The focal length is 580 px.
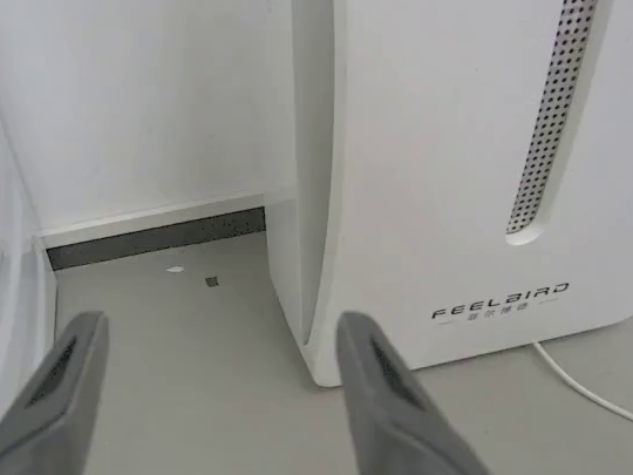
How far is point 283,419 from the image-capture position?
61.0 centimetres

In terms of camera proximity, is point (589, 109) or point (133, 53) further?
point (133, 53)

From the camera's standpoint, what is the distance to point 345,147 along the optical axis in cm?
44.5

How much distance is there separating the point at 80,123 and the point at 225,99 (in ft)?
0.64

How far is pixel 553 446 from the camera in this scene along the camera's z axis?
587 millimetres

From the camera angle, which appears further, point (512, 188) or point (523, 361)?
point (523, 361)

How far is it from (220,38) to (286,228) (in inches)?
11.38

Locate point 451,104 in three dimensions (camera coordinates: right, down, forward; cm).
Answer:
(9.4, -9.4, 44.9)

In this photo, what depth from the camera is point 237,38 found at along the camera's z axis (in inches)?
29.01

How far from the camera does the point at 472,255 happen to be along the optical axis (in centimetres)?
55.2

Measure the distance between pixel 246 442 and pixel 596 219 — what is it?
391 millimetres

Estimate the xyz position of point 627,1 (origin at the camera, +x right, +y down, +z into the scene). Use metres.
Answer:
(0.208, -0.158, 0.445)

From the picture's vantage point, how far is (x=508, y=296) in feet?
1.98

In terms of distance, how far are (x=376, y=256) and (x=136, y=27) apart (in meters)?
0.42

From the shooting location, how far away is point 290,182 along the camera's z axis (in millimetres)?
531

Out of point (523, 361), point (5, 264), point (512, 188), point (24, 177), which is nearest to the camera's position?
point (512, 188)

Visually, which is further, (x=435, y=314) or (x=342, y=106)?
(x=435, y=314)

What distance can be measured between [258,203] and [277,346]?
0.26 metres

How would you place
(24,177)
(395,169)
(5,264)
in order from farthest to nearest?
(24,177) > (5,264) > (395,169)

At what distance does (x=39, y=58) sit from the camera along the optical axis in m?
0.68

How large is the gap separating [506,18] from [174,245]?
23.09 inches

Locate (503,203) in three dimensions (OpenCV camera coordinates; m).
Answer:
(0.152, -0.027, 0.520)

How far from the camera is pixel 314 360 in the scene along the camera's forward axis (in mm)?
593
